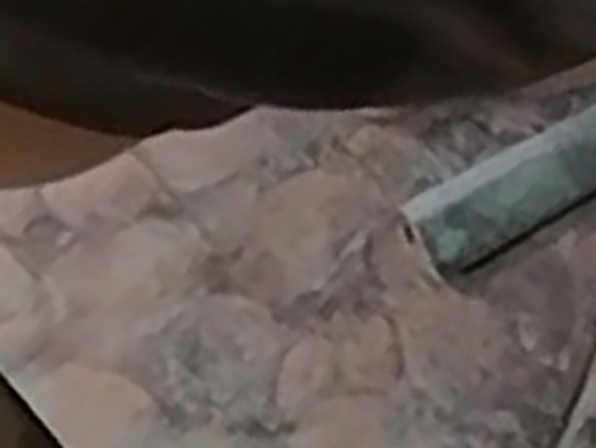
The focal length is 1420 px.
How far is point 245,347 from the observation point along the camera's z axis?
643mm

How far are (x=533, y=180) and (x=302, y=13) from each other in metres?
0.246

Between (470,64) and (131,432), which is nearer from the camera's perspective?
(470,64)

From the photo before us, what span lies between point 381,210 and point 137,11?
0.280 meters

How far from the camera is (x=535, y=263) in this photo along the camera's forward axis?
2.098 feet

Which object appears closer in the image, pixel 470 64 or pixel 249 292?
pixel 470 64

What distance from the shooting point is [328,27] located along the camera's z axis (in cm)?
42.6

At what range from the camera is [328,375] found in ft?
2.072

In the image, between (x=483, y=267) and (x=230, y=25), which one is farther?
(x=483, y=267)

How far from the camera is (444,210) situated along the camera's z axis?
639 mm

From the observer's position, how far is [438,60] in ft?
1.451

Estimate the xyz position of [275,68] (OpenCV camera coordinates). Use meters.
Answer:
(-0.006, -0.046, 0.426)

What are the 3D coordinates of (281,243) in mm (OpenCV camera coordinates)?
(-7, 9, 661)

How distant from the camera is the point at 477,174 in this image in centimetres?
64.7

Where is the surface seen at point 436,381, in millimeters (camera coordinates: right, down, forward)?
(61, 69, 623)

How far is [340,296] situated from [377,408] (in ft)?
0.184

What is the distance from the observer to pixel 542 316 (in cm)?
62.7

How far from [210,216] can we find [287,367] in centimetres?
8.4

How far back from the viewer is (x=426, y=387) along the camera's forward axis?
0.622m

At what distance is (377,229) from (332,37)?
239 millimetres

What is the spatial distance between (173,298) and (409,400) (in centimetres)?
11.8
